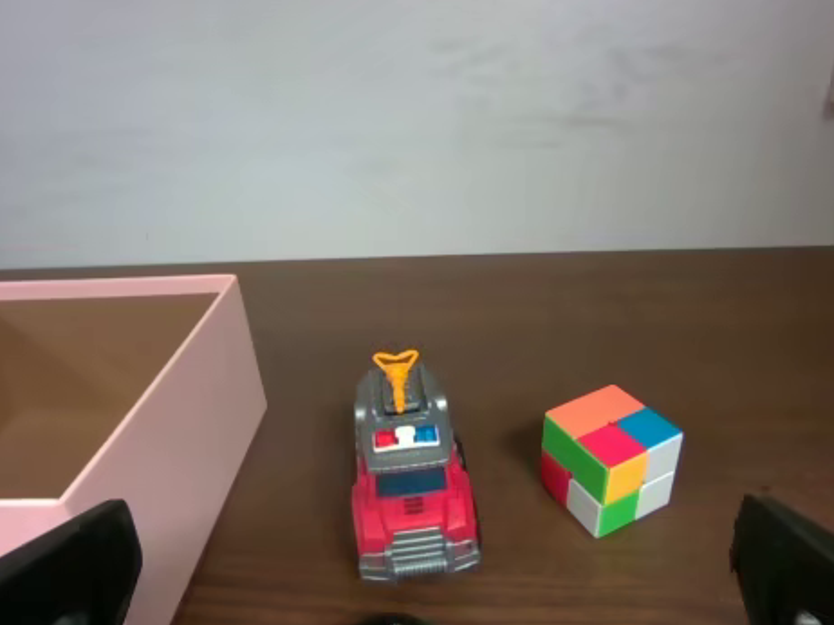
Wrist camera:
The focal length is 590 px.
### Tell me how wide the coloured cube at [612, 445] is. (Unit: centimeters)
~7 cm.

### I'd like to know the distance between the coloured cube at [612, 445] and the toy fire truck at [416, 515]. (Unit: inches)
~4 in.

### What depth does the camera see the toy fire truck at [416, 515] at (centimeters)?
~26 cm.

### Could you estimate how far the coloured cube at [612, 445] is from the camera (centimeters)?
~28 cm.

